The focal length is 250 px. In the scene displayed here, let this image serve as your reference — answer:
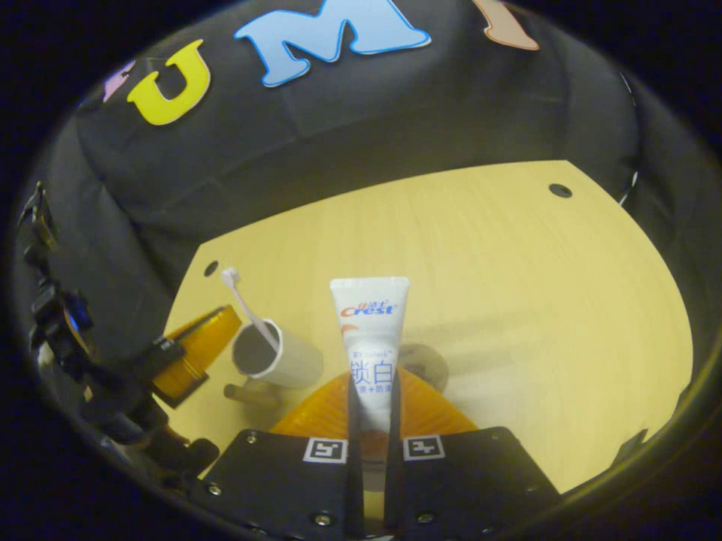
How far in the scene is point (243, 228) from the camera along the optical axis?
0.658 meters

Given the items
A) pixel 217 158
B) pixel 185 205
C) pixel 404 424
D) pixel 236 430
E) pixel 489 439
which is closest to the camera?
pixel 489 439

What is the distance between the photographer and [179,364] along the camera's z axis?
0.136 m

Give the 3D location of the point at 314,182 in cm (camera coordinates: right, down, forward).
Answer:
(-11.6, -24.8, 55.7)

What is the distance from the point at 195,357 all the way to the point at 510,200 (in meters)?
0.551

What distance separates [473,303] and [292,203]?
524mm

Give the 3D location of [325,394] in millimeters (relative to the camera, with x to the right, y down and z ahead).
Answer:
(-19, 73, 110)

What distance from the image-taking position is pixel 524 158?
1.439ft

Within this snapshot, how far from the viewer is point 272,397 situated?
287 millimetres

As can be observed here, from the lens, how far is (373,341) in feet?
0.404

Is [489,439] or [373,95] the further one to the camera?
[373,95]

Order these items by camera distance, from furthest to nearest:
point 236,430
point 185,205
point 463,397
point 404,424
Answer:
point 185,205, point 236,430, point 463,397, point 404,424

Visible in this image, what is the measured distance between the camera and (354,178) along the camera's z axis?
1.799ft

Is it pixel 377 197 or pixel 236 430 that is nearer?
pixel 236 430

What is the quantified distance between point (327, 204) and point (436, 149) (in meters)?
0.304

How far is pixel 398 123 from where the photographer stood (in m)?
0.418

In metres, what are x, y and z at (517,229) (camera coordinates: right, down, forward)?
(0.268, -0.083, 0.350)

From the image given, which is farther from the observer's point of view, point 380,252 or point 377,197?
point 377,197

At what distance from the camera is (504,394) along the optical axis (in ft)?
0.687

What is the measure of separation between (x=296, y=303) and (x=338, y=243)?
155 mm

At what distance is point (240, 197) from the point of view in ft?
1.915

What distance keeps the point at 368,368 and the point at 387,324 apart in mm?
30

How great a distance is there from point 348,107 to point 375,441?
0.569 meters
